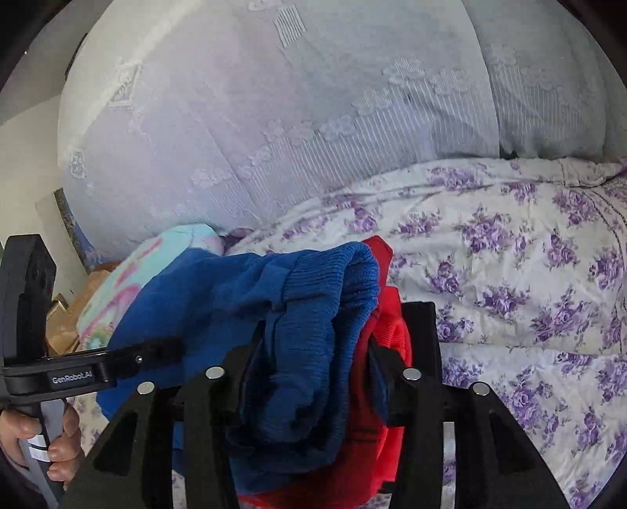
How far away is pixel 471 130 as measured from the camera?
0.734 feet

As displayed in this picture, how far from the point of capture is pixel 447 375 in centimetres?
20.4

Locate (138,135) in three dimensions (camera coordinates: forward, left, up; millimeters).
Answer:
(419, 448, 334)

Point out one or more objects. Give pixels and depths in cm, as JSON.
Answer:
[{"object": "bed", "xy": [510, 274], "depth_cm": 18.7}, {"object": "red garment", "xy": [386, 333], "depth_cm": 12.5}]

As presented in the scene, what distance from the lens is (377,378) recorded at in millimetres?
82

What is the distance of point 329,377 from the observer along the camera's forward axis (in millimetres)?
91

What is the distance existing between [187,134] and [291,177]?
0.262 m

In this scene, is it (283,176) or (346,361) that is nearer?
(346,361)

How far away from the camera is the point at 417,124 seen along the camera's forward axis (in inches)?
9.72

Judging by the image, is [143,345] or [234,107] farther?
[234,107]

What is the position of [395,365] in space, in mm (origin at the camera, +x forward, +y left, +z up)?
(83, -30, -37)

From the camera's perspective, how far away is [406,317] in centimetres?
17.6

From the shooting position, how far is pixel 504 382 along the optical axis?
0.551 feet

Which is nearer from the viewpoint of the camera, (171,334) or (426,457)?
(426,457)

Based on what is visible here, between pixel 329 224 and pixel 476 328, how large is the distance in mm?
236

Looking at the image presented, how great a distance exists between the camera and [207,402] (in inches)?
2.33

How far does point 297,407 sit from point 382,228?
0.826 ft
